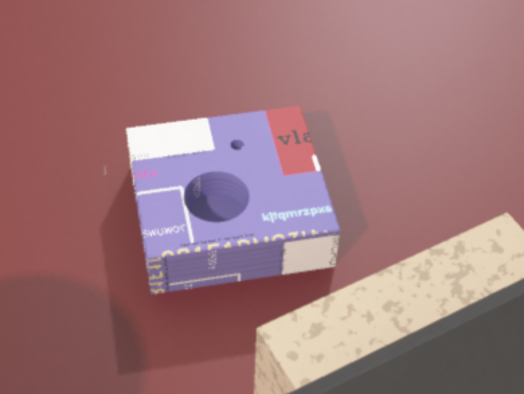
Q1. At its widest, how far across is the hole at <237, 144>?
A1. Roughly 0.5 cm

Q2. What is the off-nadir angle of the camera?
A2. Roughly 40°

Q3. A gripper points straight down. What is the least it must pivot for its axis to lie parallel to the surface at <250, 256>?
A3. Roughly 0°

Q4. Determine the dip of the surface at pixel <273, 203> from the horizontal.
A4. Roughly 0°

